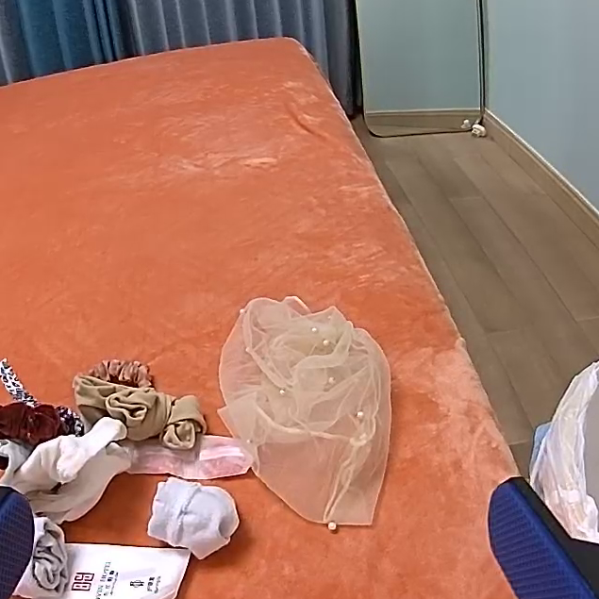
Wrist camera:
- After a top-bottom mirror of this image, would the white printed paper packet seen at <114, 583> sit in the right or left half?
- Left
- Suppose you trimmed away the left half of the picture. Would most of the white printed paper packet seen at <114, 583> remain?
- No
